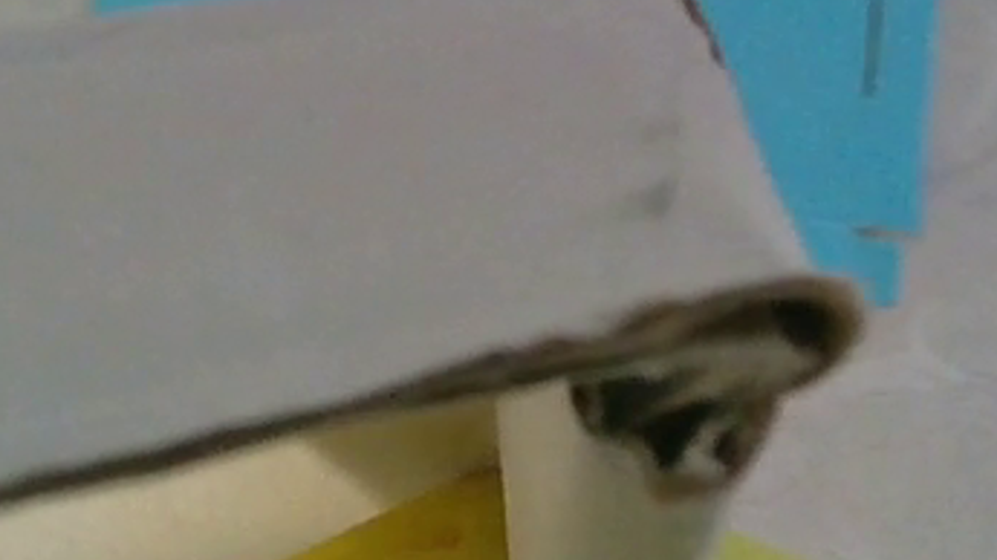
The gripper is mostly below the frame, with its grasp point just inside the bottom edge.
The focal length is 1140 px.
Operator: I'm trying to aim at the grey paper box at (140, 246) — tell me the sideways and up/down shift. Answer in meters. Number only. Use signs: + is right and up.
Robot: [-0.017, 0.048]
